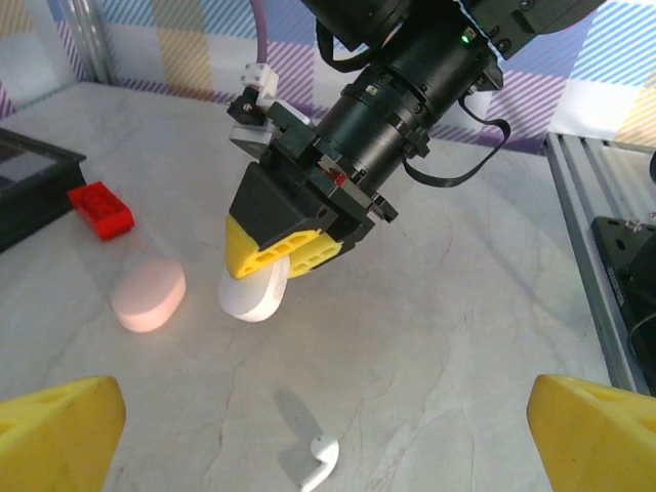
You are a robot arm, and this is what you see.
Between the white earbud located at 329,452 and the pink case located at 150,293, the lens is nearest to the white earbud.
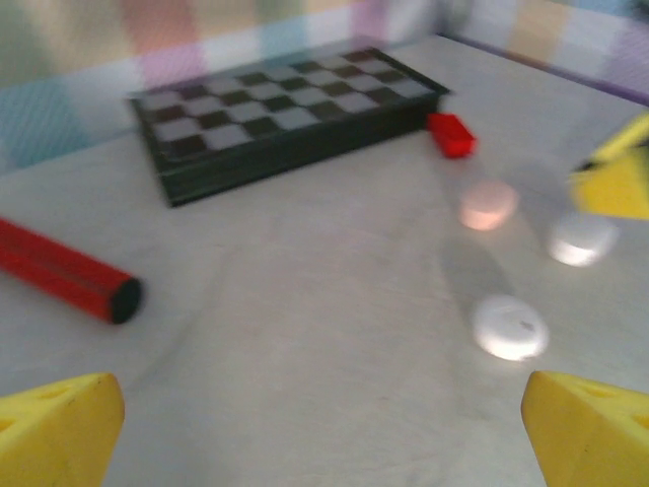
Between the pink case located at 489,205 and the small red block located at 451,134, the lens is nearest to the pink case.
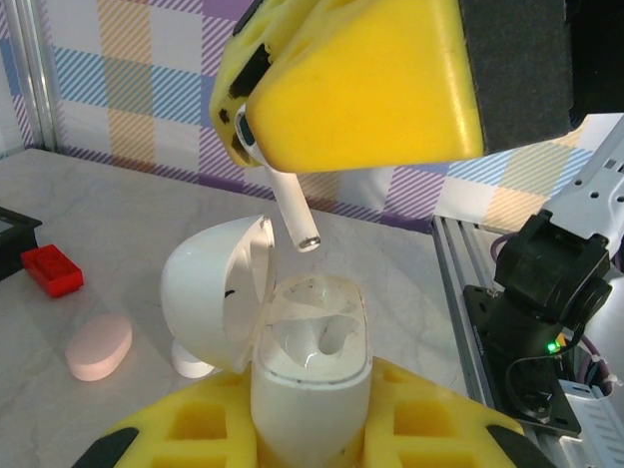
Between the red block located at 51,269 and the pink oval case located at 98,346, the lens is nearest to the pink oval case.
